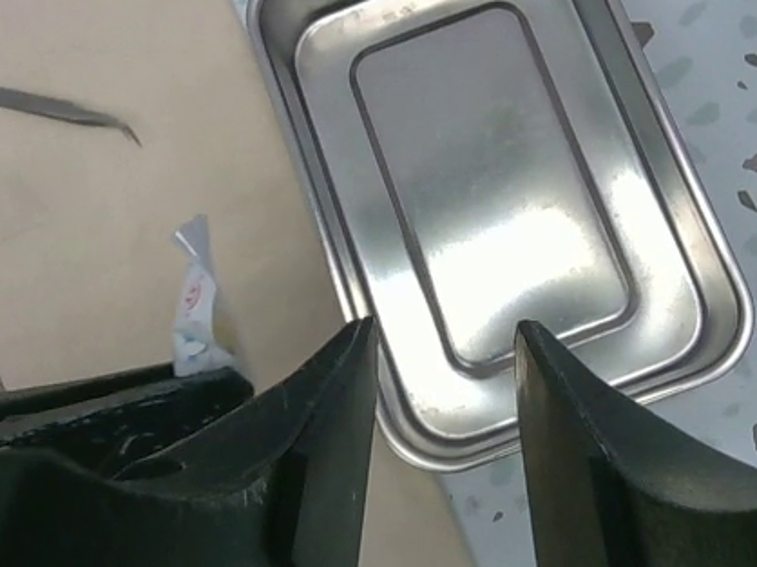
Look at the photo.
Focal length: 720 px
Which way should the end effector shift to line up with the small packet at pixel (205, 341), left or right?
Left
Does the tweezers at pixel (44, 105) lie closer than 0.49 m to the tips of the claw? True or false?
True
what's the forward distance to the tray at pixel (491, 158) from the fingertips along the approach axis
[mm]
~175 mm
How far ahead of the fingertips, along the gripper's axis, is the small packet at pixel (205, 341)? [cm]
~3.2 cm
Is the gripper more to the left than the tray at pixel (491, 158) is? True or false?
True
